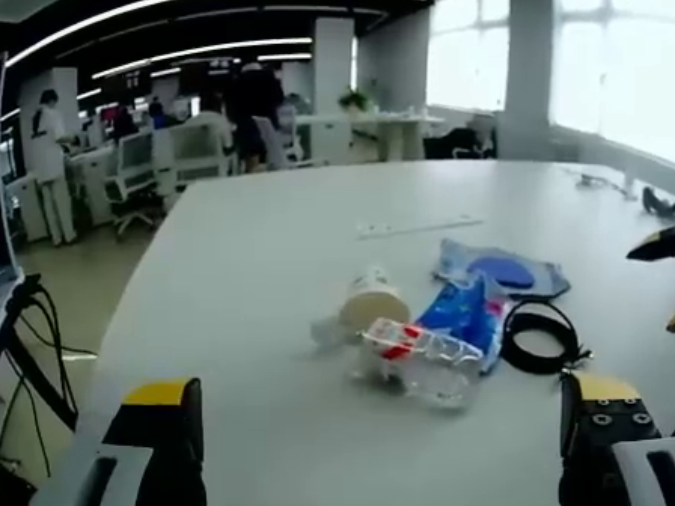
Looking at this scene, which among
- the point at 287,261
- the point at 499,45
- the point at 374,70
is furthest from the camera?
the point at 374,70

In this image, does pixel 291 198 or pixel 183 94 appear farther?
pixel 183 94

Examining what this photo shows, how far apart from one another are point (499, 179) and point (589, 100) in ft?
6.546

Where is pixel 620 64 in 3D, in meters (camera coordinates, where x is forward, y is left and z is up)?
(1.399, -2.137, 1.479)

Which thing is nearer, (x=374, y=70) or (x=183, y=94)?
(x=183, y=94)

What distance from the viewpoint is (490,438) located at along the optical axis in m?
0.228

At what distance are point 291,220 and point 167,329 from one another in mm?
376

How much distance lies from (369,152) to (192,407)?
4727 mm

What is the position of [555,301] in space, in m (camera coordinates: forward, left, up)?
(0.391, -0.320, -0.076)

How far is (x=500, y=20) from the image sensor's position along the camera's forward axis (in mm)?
2469

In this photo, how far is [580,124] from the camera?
6.468 feet

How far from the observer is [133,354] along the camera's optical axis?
332 mm

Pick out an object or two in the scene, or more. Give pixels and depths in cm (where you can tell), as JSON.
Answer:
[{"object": "blue packet", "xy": [463, 317], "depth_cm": 34.5}, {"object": "large white table", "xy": [312, 252], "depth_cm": 55.7}, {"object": "clear bottle", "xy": [418, 362]}, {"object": "clear pouch", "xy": [503, 273]}, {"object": "coiled black cable", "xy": [541, 338]}, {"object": "paper cup", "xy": [368, 303], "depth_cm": 33.6}]

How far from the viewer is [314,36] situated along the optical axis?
15.717 feet

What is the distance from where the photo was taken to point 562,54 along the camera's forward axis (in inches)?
74.99

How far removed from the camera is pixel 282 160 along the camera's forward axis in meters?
2.120

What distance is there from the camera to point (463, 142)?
250.2 centimetres

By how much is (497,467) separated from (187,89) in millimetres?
3546
